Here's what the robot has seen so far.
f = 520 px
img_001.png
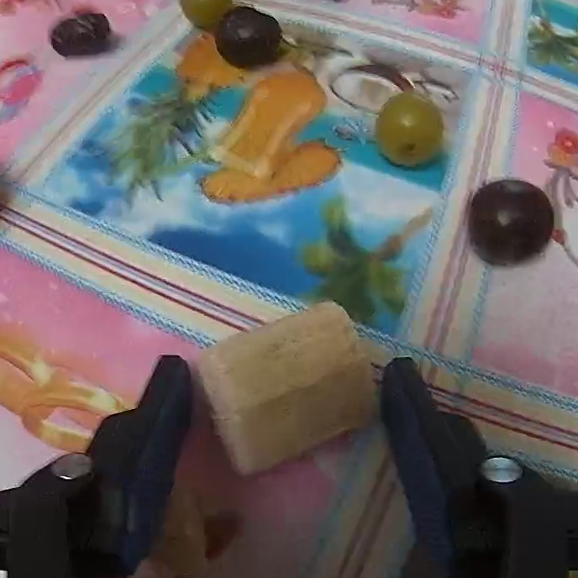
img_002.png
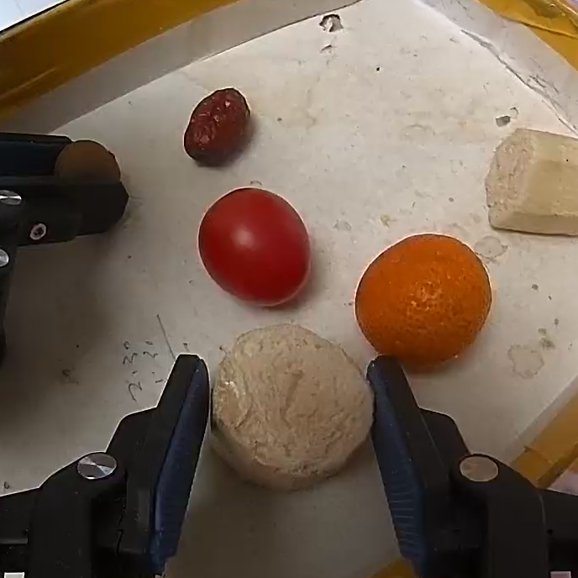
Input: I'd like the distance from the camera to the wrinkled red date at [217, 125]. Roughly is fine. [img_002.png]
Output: The wrinkled red date at [217, 125] sits about 17 cm away.
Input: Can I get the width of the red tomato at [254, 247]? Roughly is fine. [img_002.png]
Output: Looks like 3 cm.
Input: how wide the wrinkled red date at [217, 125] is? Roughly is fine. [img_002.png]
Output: Around 3 cm across.
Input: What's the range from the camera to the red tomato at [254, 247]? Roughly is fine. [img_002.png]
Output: About 13 cm.
